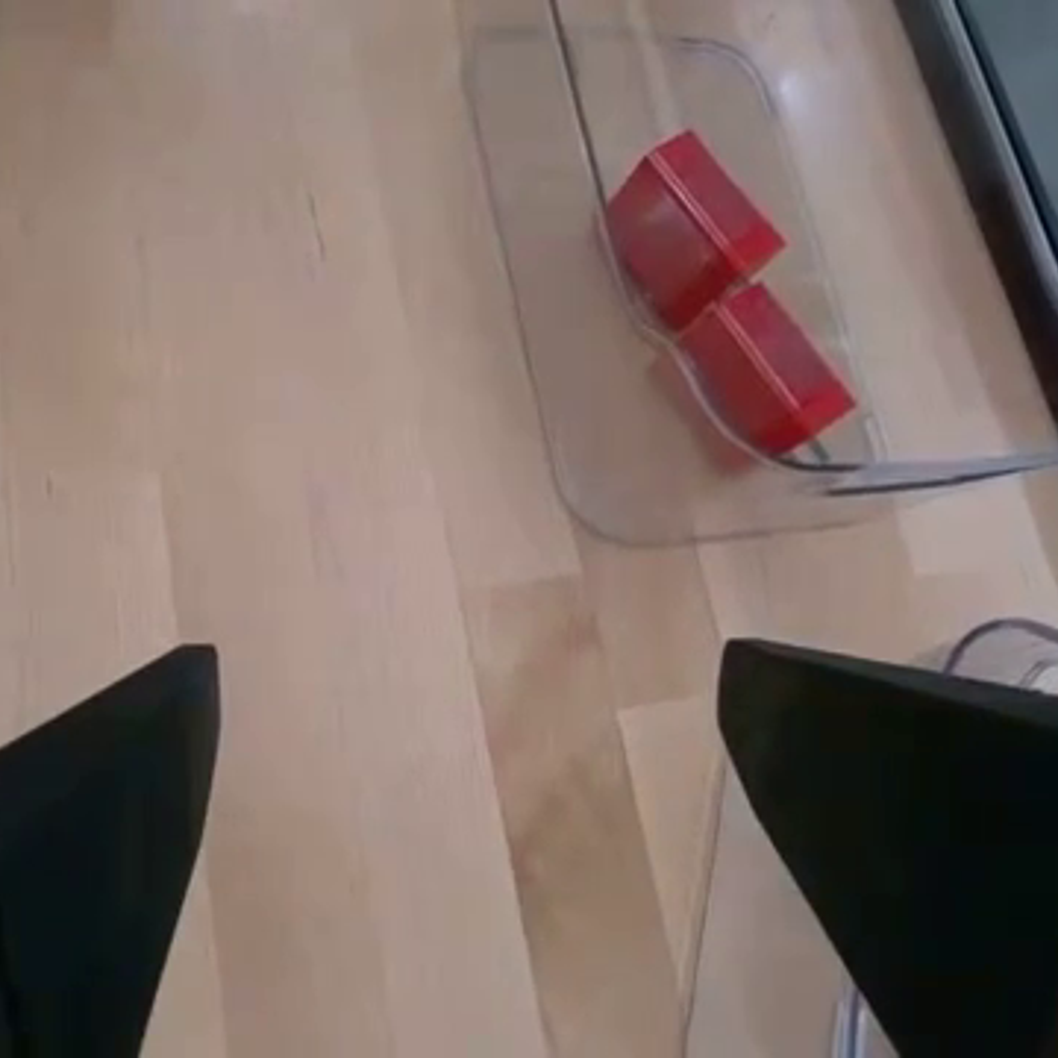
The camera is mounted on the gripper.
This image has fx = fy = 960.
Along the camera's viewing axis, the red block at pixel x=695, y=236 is 34.1 cm out.
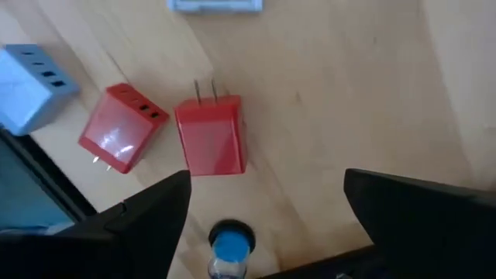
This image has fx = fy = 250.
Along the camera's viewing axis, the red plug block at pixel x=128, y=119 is 18.4 cm out.
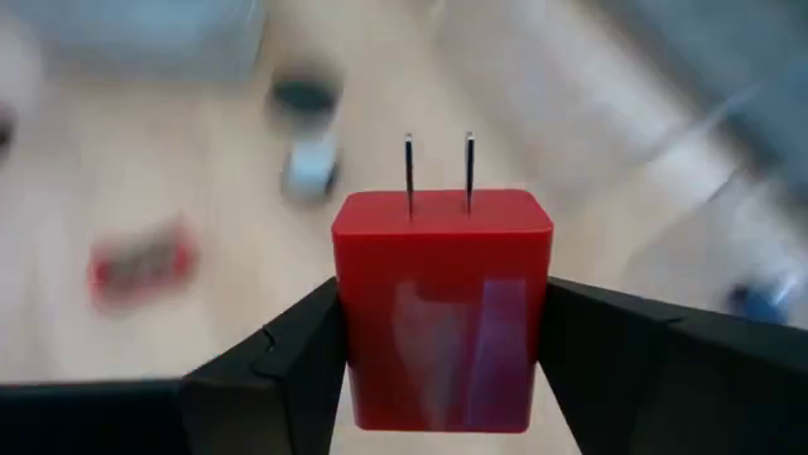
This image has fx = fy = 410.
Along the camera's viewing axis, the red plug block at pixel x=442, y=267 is 8.6 cm out.
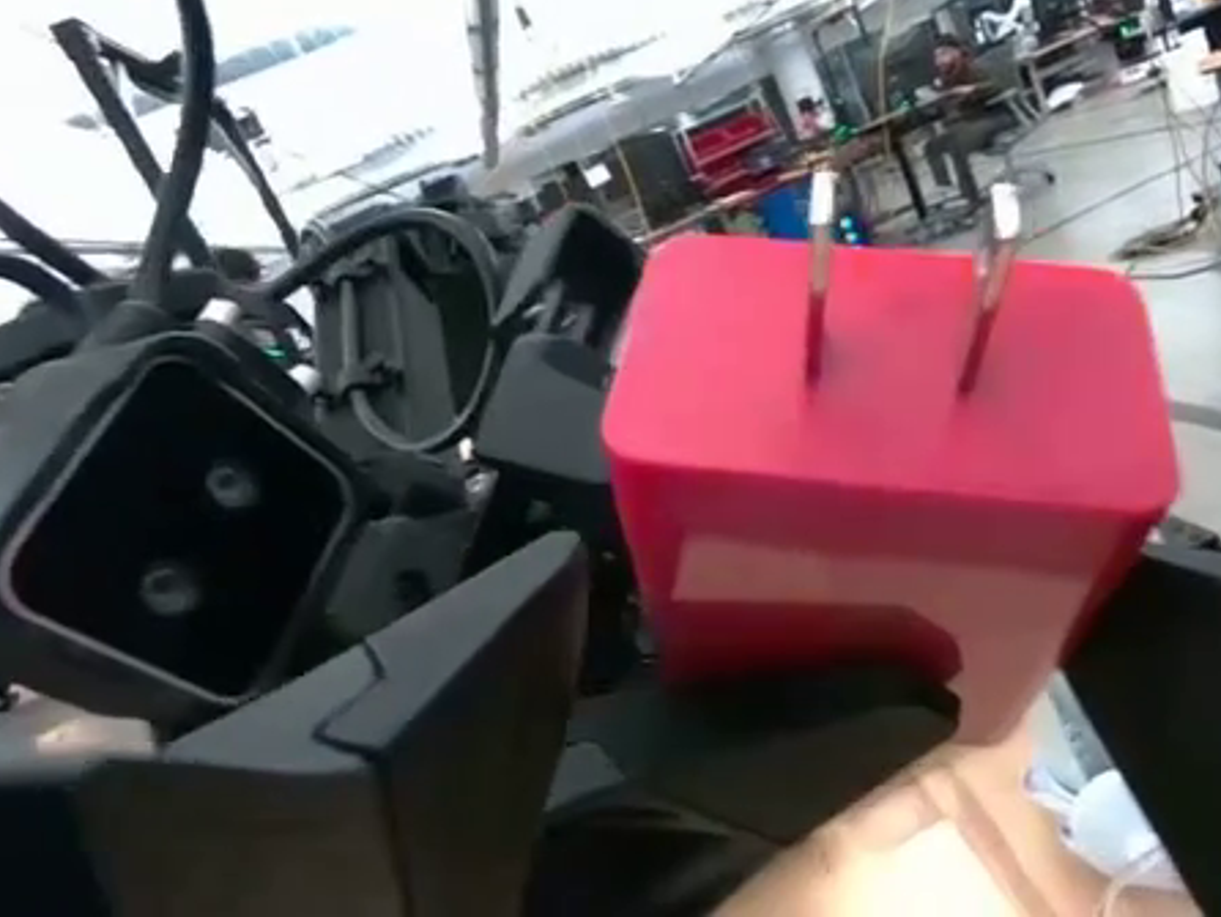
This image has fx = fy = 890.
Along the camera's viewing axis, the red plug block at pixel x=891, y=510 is 7.4 cm out.
